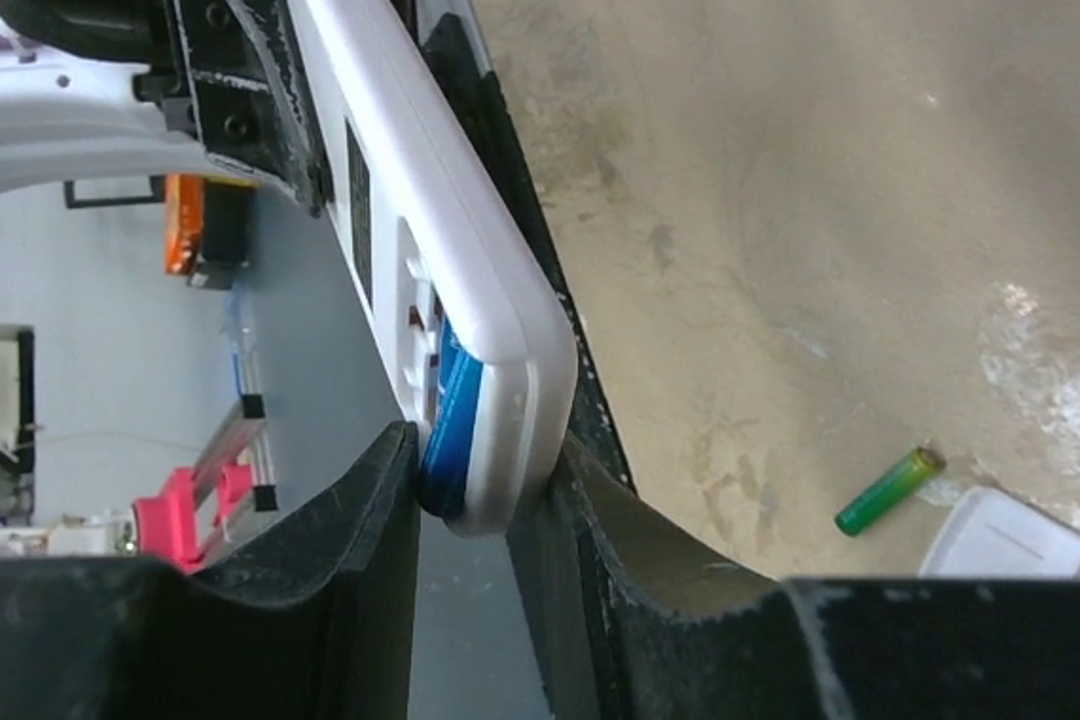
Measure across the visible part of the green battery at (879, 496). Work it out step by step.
Actual size ≈ 4.4 cm
Opposite edges: (838, 527), (937, 454)
Size in the image = √((937 - 838)² + (527 - 454)²) = 123 px
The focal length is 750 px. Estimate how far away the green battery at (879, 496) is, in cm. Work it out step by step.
Depth = focal length · actual size / size in the image = 750 · 4.4 / 123 = 26.8 cm
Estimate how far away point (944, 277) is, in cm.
25.8
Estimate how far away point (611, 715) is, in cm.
6.1
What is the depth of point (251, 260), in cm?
87.9
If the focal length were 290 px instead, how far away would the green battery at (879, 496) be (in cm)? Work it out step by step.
Depth = focal length · actual size / size in the image = 290 · 4.4 / 123 = 10.4 cm
